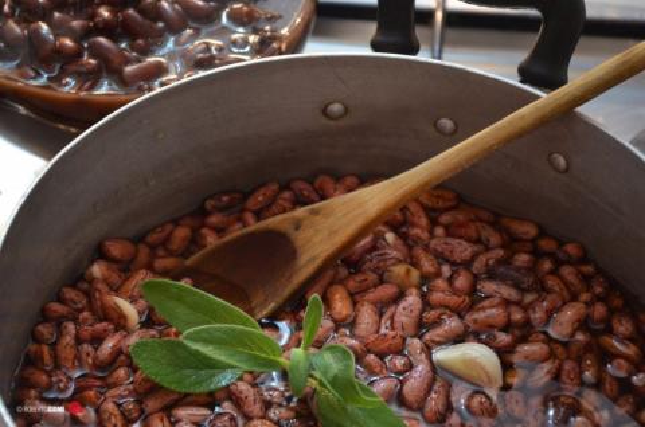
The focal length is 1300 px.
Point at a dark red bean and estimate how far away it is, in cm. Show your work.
Position in the image: (43, 44)
Edges: (36, 23), (50, 70)
Size in pixels = √((50 − 36)² + (70 − 23)²) = 49 px
Physical size ≈ 2.3 cm
Depth = focal length × physical size / size in pixels = 1300 × 2.3 / 49 = 61.0 cm
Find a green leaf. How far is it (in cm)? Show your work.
Position in the image: (192, 306)
Edges: (143, 290), (261, 329)
Size in pixels = √((261 − 143)² + (329 − 290)²) = 124 px
Physical size ≈ 4.5 cm
Depth = focal length × physical size / size in pixels = 1300 × 4.5 / 124 = 47.2 cm
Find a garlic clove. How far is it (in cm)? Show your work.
Position in the image: (470, 364)
Edges: (434, 351), (501, 375)
Size in pixels = √((501 − 434)² + (375 − 351)²) = 71 px
Physical size ≈ 2.8 cm
Depth = focal length × physical size / size in pixels = 1300 × 2.8 / 71 = 51.3 cm
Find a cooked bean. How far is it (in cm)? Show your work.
Position in the image: (108, 54)
Edges: (89, 39), (124, 66)
Size in pixels = √((124 − 89)² + (66 − 39)²) = 44 px
Physical size ≈ 2.1 cm
Depth = focal length × physical size / size in pixels = 1300 × 2.1 / 44 = 62.0 cm
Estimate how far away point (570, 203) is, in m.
0.544
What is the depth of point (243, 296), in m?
0.530
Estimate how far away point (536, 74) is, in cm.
52.4
